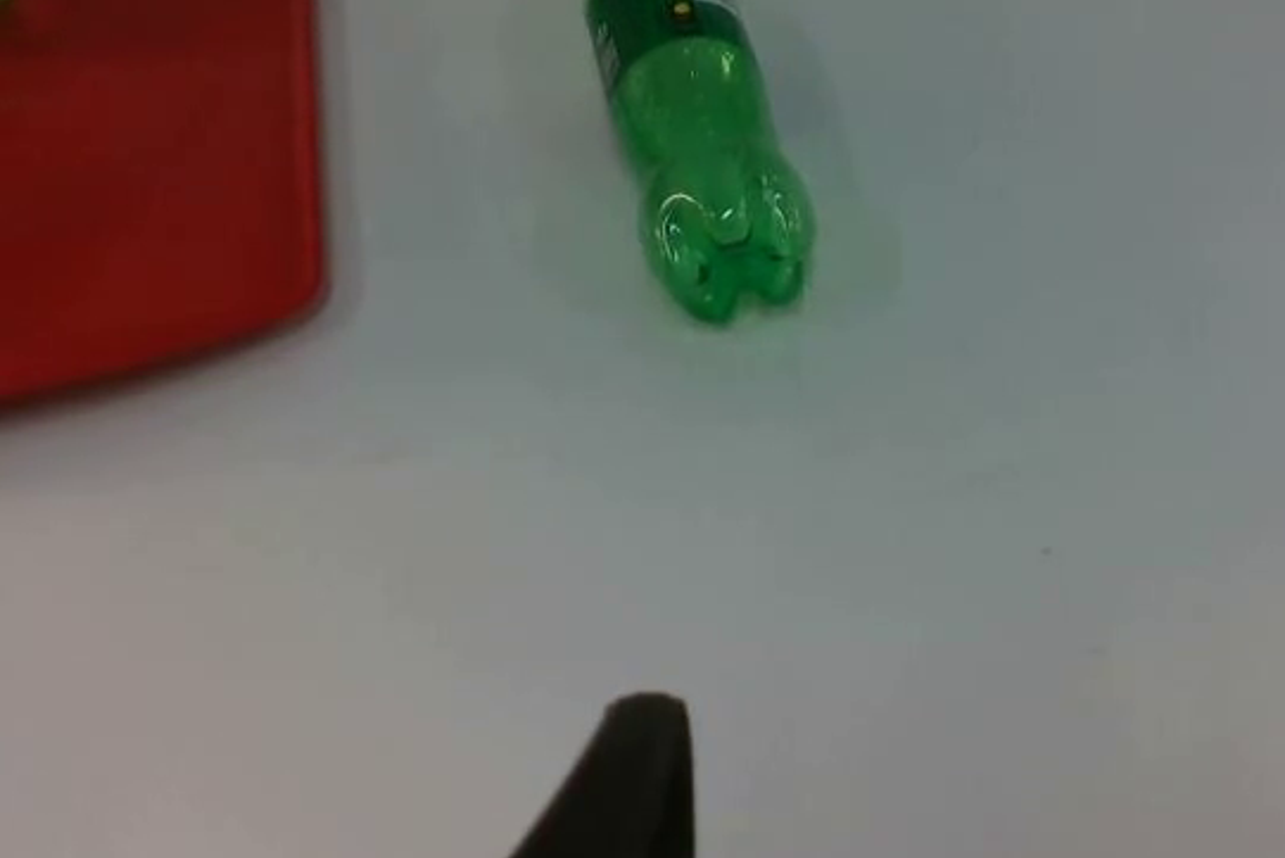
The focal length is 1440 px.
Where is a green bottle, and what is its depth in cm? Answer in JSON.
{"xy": [725, 224], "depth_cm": 48.6}
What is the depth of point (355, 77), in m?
0.624
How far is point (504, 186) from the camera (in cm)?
57.3
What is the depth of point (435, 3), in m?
0.656
